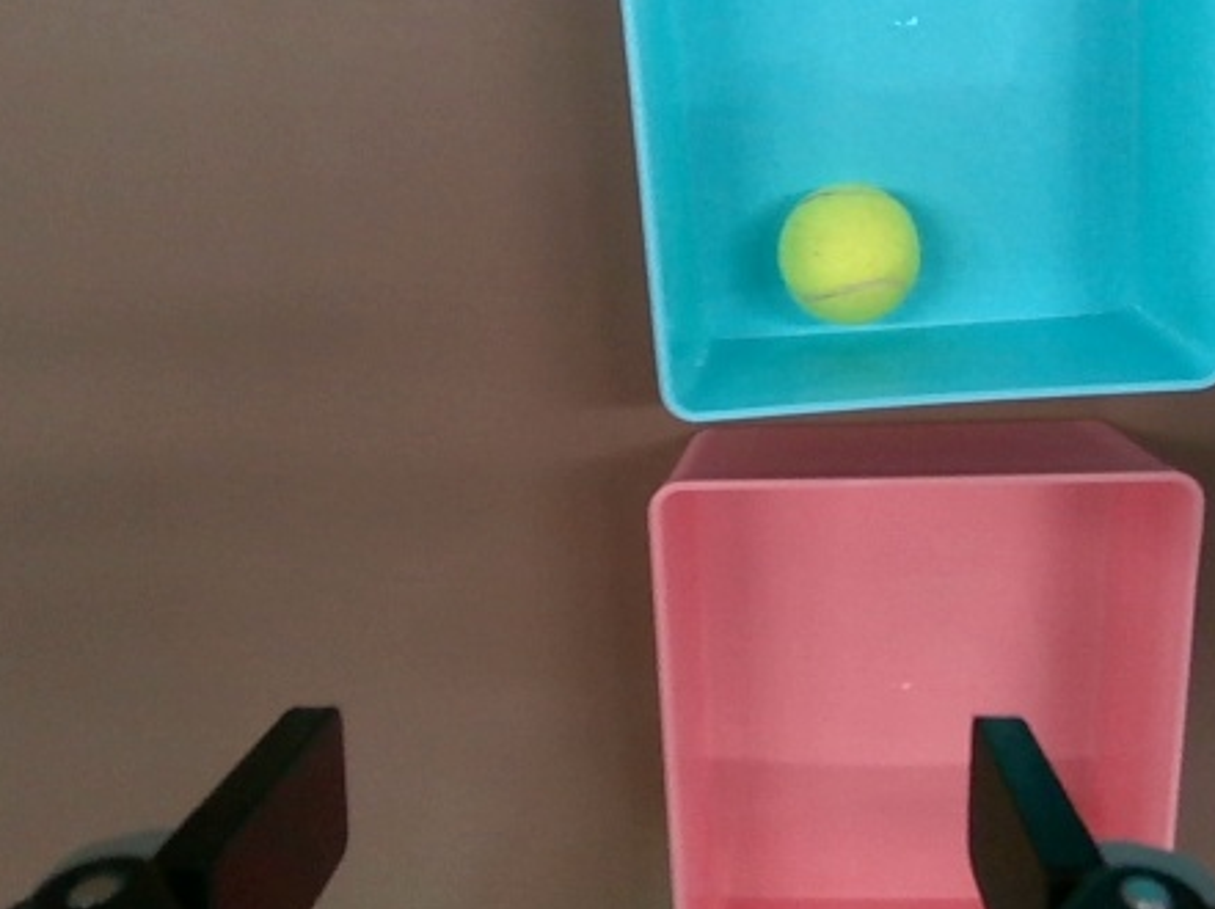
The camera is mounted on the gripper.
Q1. Ignore everything else; how wide is the tennis ball?
A1. 2.6 inches

Q2. In three-dimensional space, how far apart are the blue bin at pixel (635, 48) and the tennis ball at pixel (844, 254)?
A2. 5.2 inches

Q3. Guess how far the tennis ball is from the lens.
A3. 19.0 inches

